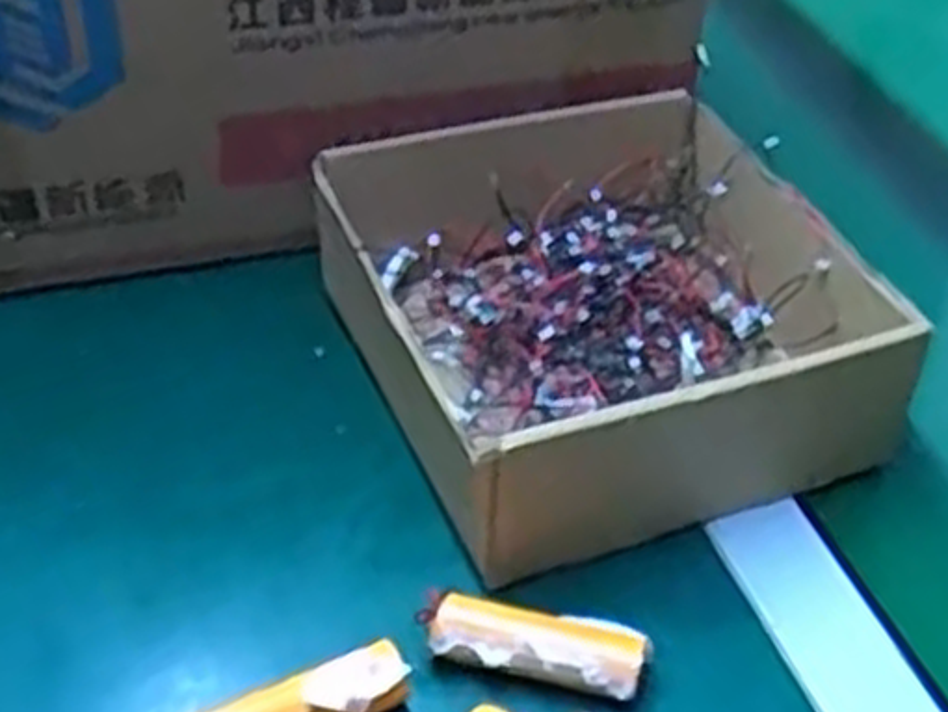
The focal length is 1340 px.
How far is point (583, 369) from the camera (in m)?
0.52
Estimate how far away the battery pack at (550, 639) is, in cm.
44.6
